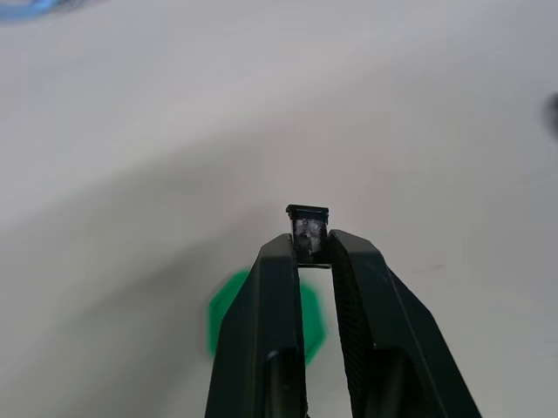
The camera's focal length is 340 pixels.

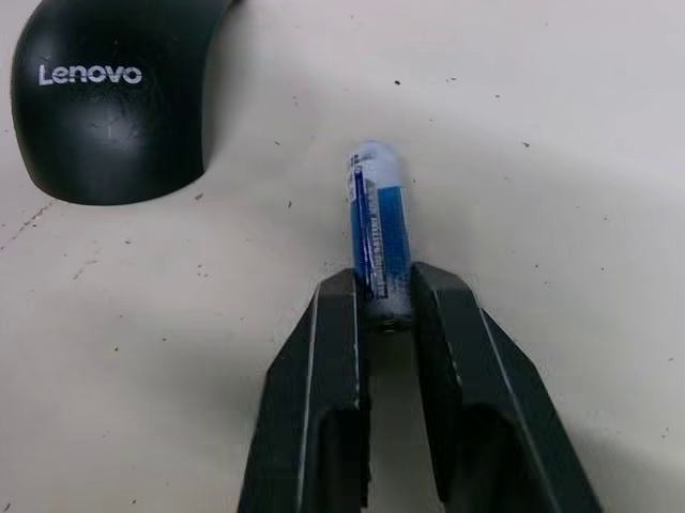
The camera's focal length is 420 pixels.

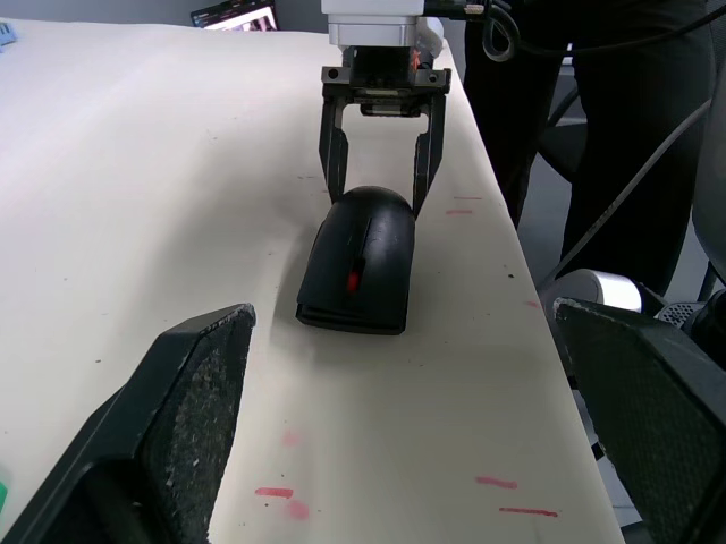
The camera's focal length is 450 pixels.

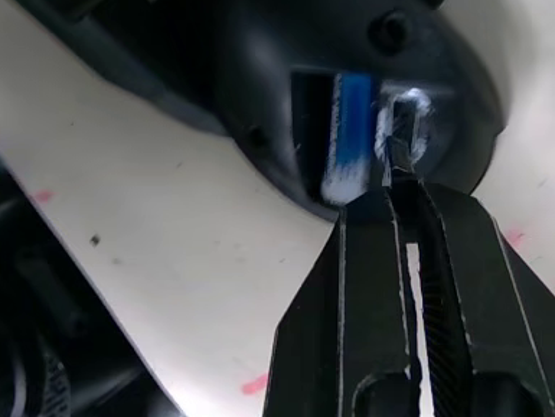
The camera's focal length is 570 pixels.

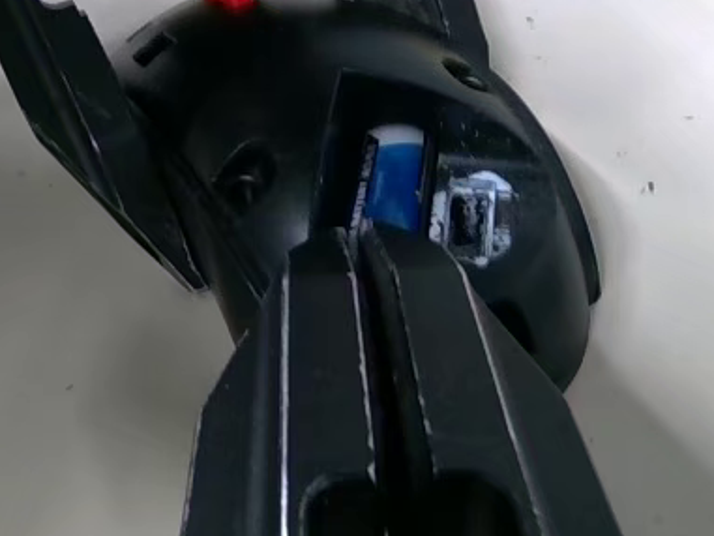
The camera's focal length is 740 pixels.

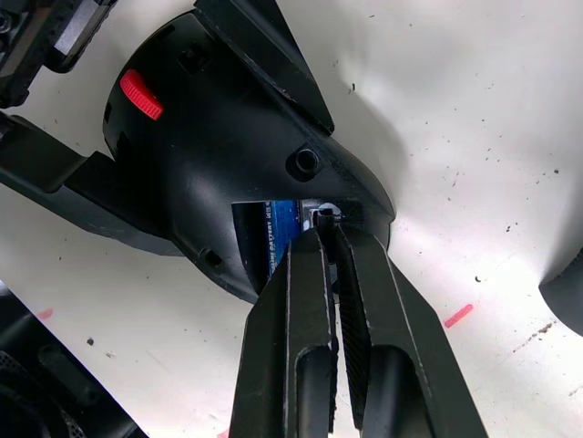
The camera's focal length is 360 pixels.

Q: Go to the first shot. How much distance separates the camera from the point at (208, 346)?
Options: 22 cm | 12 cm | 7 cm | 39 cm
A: 12 cm
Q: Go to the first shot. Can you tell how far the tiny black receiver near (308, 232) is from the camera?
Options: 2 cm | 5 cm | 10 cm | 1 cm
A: 10 cm
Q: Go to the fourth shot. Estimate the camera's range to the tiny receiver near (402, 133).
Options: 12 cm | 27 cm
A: 12 cm
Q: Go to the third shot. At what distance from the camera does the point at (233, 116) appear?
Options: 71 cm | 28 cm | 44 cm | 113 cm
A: 44 cm
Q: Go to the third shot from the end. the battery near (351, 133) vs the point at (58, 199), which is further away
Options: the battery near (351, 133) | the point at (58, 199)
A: the point at (58, 199)
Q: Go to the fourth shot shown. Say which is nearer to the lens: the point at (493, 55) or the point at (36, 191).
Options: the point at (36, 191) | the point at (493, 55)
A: the point at (493, 55)
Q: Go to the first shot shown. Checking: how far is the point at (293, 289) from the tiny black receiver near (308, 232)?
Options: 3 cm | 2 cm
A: 3 cm
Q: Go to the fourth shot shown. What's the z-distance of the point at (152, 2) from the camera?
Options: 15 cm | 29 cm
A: 15 cm
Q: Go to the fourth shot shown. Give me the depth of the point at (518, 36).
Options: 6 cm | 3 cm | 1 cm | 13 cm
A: 13 cm
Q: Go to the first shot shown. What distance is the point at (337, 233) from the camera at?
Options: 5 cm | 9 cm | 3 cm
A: 9 cm
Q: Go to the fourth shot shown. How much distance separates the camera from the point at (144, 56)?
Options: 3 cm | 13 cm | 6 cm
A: 13 cm
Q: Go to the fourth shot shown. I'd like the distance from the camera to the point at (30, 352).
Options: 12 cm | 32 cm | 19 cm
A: 32 cm
